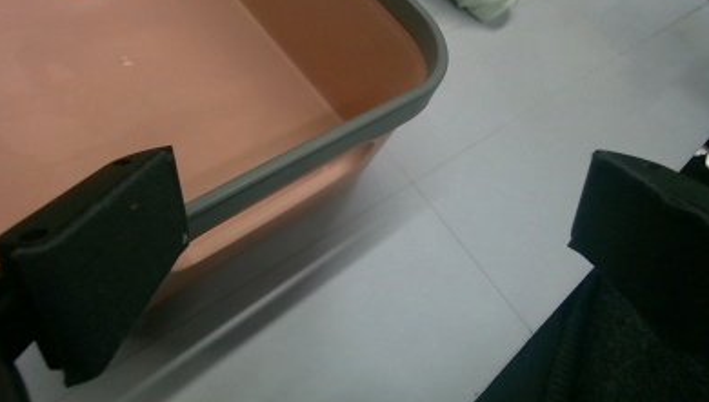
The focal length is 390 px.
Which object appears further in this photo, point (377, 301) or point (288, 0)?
point (288, 0)

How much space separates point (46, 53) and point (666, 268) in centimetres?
26.8

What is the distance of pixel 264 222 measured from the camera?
5.81 inches

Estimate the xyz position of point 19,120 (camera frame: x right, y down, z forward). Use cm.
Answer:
(-15.7, -3.7, 18.1)

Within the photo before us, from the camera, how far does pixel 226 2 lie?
0.846 ft

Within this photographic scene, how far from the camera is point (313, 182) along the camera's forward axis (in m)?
0.157

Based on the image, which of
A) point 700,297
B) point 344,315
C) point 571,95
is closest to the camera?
point 700,297

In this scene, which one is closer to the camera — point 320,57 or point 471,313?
point 471,313

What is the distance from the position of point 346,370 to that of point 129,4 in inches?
9.50

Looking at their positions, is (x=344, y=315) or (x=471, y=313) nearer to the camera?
(x=344, y=315)

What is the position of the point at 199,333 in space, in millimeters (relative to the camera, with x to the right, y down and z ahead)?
(-65, 56, 164)

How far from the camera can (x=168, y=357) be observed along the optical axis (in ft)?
0.515

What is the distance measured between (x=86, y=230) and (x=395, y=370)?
0.505ft

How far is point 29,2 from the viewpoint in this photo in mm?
213

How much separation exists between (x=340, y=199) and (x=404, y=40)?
0.281ft

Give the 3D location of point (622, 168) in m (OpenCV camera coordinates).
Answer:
(0.053, -0.006, 0.078)

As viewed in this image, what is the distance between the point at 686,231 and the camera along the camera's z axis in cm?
6.5

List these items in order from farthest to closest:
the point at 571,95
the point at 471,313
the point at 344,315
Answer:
the point at 571,95 > the point at 471,313 > the point at 344,315

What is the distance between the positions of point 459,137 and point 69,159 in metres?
0.220

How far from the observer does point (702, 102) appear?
385 millimetres

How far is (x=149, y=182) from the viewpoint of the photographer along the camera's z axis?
2.93 inches

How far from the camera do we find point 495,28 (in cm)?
33.7

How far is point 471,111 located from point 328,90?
108mm
